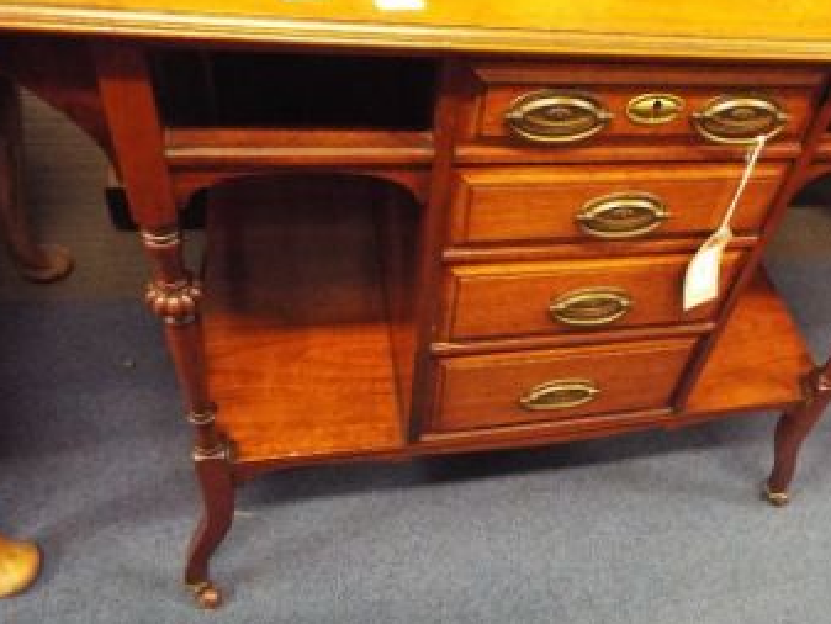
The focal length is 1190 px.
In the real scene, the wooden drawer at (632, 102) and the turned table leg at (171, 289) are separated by forty-eight centimetres, point to point.
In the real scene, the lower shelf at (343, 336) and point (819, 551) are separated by seventy-eight centimetres, point to point.
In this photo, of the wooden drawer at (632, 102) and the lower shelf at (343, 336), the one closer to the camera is the wooden drawer.
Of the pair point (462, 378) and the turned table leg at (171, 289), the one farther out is point (462, 378).
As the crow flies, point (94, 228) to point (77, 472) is fifty-two centimetres.
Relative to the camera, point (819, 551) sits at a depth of one hundred seventy-seven centimetres.
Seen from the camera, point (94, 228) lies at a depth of two hundred three centimetres.
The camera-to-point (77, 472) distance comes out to one hundred sixty-seven centimetres.
